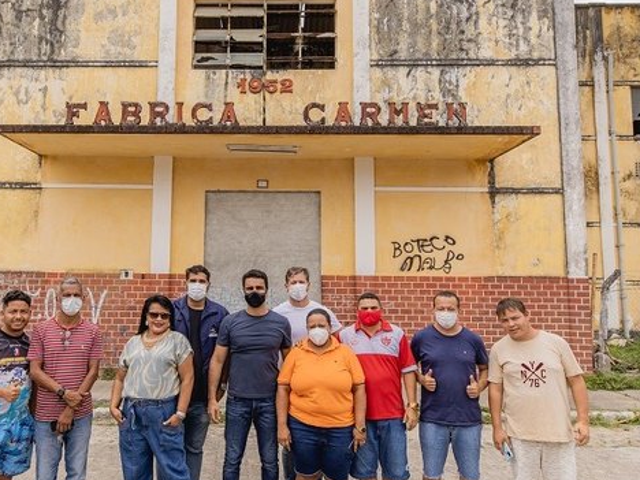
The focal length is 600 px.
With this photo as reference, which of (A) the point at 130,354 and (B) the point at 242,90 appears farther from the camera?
(B) the point at 242,90

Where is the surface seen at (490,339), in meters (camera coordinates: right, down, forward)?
(2.70, 1.61, 10.03)

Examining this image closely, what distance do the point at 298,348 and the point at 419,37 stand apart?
785 cm

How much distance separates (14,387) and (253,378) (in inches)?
62.3

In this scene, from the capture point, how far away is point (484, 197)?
34.1 feet

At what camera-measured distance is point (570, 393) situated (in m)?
4.43

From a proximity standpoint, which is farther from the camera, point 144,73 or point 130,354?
point 144,73

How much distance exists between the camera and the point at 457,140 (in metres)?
9.19

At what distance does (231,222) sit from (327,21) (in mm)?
4022

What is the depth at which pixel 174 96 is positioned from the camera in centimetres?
1004

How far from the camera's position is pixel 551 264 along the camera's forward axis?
34.0 ft

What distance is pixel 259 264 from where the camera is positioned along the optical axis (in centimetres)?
1003

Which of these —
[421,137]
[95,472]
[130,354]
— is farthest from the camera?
[421,137]

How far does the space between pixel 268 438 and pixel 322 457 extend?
1.39 ft

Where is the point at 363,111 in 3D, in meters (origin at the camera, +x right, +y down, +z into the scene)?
(0.64, -2.00, 9.45)

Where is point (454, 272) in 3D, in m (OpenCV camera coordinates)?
(2.18, 0.54, 10.20)

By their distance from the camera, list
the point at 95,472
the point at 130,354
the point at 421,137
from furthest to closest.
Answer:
1. the point at 421,137
2. the point at 95,472
3. the point at 130,354

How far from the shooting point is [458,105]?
9.21 m

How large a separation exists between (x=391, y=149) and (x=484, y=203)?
1.93 m

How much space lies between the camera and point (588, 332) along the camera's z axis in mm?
10207

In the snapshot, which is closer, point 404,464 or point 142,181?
point 404,464

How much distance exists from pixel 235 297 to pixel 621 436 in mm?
5669

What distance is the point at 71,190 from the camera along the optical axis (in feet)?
31.9
